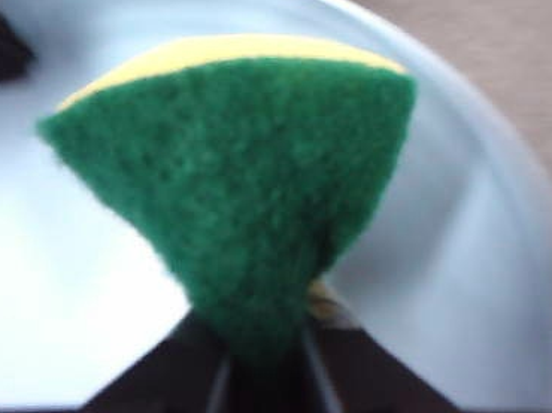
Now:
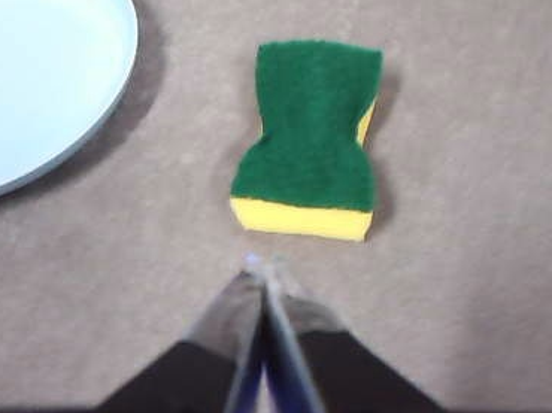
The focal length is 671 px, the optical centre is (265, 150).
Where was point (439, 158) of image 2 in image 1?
out of view
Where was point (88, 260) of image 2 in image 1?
out of view
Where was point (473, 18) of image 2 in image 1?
out of view
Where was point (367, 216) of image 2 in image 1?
out of view
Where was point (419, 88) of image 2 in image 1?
out of view
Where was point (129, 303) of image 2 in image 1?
out of view
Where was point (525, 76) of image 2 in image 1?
out of view
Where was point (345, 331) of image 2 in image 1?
on the gripper
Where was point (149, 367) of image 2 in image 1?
on the gripper
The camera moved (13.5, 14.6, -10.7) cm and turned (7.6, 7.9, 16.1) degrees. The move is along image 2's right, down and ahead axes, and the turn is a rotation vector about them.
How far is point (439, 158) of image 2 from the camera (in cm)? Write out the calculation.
Same point in image 1: out of view, so can't triangulate
Estimated depth ≈ 35.6 cm
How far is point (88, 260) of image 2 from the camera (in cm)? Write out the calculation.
Same point in image 1: out of view, so can't triangulate
Estimated depth ≈ 33.4 cm
